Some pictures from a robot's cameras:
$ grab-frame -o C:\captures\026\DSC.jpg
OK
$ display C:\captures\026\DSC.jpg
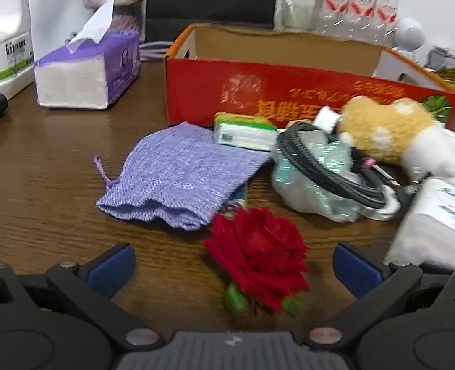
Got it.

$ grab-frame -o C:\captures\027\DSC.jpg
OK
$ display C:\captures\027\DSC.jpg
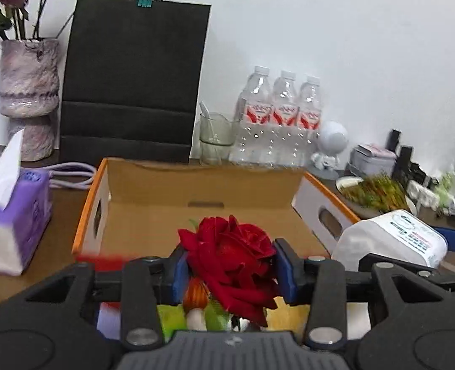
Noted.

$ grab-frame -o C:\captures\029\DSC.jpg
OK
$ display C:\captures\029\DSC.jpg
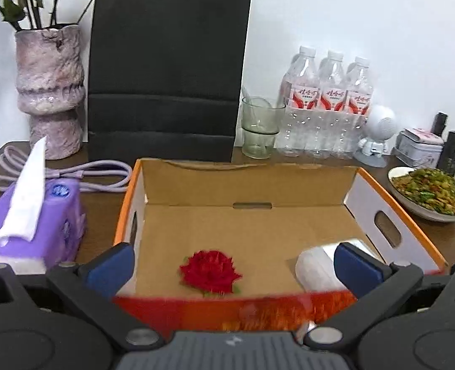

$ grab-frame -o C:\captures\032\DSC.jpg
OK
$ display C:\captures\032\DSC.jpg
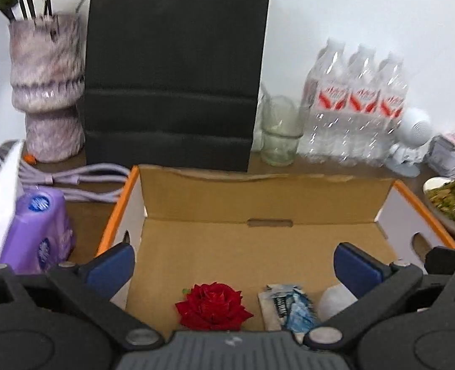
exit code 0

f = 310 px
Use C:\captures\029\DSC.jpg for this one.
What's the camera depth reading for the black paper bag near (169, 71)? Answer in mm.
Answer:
about 476 mm
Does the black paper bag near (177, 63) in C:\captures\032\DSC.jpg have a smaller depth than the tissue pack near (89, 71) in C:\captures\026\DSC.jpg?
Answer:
no
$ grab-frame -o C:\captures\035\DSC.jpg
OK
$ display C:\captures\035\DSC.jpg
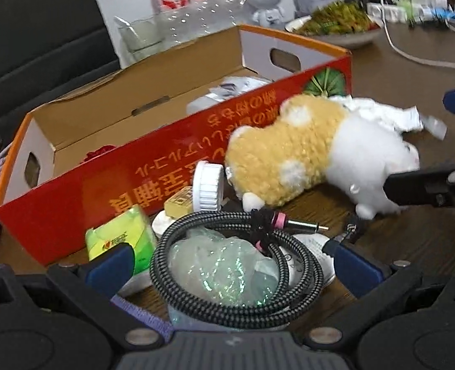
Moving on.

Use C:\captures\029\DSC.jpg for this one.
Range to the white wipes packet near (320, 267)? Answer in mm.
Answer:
about 309 mm
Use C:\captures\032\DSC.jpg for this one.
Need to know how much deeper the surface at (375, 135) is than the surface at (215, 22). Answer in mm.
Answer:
about 172 mm
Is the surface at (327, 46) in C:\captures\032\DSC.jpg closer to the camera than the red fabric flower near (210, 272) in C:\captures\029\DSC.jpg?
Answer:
no
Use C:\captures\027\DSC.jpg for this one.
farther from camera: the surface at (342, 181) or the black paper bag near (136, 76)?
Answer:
the surface at (342, 181)
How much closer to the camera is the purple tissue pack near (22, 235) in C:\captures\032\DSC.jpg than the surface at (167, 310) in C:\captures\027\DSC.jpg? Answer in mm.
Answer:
46 mm
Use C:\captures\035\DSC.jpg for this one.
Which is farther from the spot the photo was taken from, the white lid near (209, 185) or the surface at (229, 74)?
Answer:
the surface at (229, 74)
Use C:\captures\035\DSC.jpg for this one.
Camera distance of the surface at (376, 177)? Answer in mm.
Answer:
about 179 mm
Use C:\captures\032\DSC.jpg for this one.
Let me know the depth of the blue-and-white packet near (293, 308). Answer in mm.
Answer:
about 257 mm
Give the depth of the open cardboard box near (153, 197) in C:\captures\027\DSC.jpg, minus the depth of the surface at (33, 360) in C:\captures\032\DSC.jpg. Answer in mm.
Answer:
442 mm
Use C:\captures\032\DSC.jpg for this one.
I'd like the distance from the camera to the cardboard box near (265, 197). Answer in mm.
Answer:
about 377 mm
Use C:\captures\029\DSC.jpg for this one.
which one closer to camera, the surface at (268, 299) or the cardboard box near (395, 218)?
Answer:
the surface at (268, 299)
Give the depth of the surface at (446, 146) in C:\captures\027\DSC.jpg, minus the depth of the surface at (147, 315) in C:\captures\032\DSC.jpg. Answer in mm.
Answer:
615 mm
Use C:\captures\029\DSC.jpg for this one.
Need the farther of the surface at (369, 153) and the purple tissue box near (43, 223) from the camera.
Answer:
the surface at (369, 153)
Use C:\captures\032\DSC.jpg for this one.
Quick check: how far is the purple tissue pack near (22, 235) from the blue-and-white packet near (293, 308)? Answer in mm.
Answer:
about 242 mm
